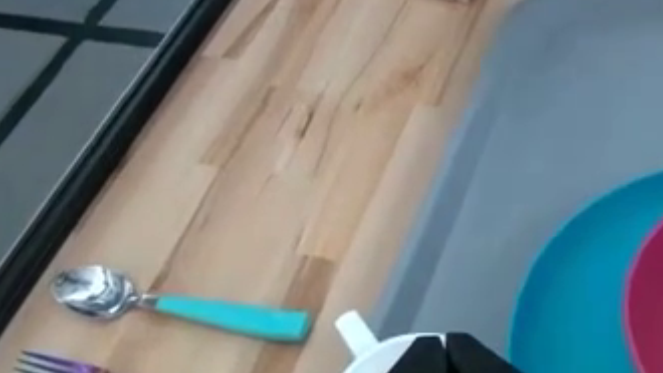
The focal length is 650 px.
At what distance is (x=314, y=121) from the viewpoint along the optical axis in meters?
0.535

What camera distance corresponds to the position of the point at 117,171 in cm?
56.0

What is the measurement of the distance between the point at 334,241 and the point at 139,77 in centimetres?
26.0

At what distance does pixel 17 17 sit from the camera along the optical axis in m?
2.513

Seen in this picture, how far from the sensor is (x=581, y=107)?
1.537 feet

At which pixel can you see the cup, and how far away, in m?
(358,365), 0.296 m

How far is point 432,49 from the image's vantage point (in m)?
0.551

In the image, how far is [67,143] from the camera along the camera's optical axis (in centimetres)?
200.7

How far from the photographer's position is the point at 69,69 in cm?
223.1

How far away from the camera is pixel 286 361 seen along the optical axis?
1.347ft

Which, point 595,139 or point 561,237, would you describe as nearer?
point 561,237

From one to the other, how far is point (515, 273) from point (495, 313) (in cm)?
3.1

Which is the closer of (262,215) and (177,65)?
(262,215)

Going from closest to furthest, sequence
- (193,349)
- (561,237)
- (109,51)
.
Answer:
(561,237)
(193,349)
(109,51)

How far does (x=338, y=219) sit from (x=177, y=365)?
14.8cm

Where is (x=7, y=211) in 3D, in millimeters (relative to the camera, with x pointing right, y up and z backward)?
(-900, -75, -1894)

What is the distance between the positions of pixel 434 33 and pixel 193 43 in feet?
0.740

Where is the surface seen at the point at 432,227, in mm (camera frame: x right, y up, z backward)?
(68, -28, -430)
